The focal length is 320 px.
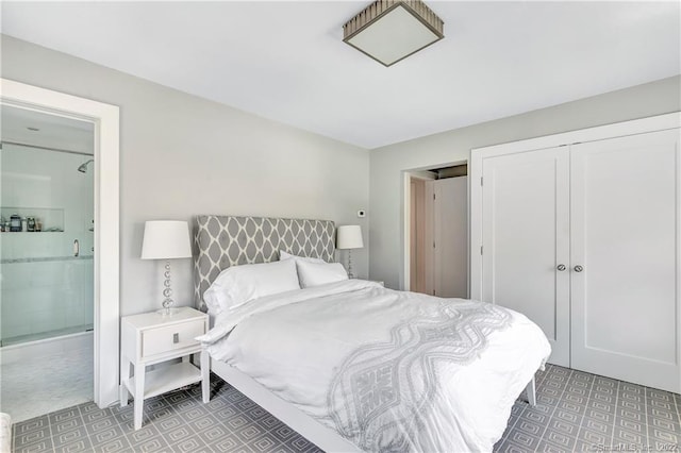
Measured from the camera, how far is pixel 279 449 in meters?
1.90

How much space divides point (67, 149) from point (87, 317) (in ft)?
6.94

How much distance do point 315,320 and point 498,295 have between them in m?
2.42

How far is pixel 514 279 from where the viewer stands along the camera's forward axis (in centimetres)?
342

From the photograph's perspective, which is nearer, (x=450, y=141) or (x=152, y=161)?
(x=152, y=161)

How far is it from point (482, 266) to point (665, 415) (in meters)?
1.77

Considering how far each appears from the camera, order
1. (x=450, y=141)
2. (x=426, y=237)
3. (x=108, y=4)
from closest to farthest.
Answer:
(x=108, y=4) < (x=450, y=141) < (x=426, y=237)

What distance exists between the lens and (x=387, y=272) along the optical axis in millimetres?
4570

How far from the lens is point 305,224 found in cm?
372

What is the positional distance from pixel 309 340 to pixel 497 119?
10.3 ft

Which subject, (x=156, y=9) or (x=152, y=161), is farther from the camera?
(x=152, y=161)

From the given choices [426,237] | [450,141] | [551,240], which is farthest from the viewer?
[426,237]

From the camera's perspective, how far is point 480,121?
3.59 meters

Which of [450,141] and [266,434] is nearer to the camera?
[266,434]

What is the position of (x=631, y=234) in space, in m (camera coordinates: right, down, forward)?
(2.50, 0.07, 2.77)

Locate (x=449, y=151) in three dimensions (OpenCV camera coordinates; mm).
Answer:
(1322, -909, 3902)

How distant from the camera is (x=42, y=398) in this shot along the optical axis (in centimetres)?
246

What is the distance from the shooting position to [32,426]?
6.87 ft

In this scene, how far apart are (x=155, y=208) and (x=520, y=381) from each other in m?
2.86

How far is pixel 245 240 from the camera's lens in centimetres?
308

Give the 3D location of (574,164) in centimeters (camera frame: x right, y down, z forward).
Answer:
(220, -59, 303)

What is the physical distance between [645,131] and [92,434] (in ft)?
15.3

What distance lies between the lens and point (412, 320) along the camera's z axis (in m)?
2.05
